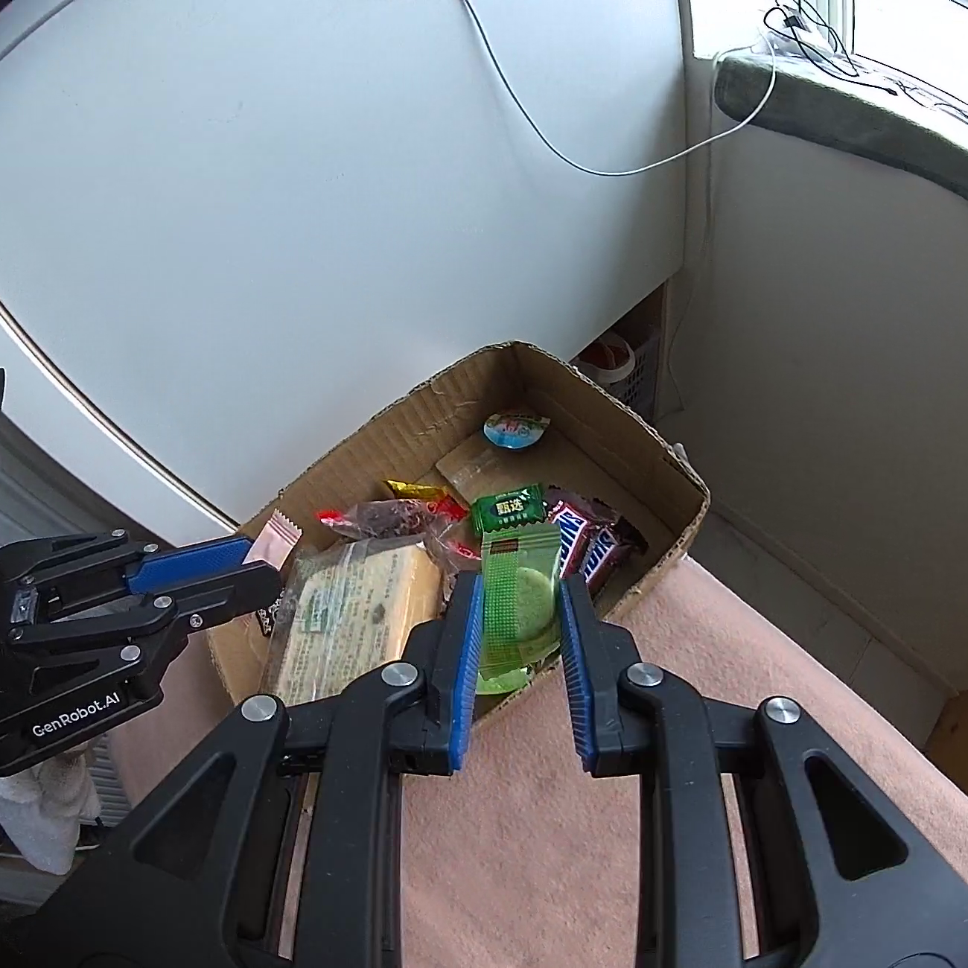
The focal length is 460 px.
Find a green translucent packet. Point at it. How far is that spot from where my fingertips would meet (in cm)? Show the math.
Where the fingertips would meet: pixel (518, 597), depth ~ 12.9 cm
Green translucent packet: pixel (522, 559), depth ~ 12.5 cm
Ahead = object depth - fingertip depth = 12.5 - 12.9 = -0.4 cm
Right of the fingertips ~ 0.1 cm
Down from the fingertips ~ -1.2 cm
Distance = sqrt(ahead**2 + right**2 + down**2) = sqrt((-0.4)**2 + 0.1**2 + (-1.2)**2) = 1.3 cm
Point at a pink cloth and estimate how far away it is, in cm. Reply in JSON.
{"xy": [555, 848], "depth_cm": 18.0}
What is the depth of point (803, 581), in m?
0.85
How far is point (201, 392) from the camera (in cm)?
24.2
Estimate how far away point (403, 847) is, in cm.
18.8
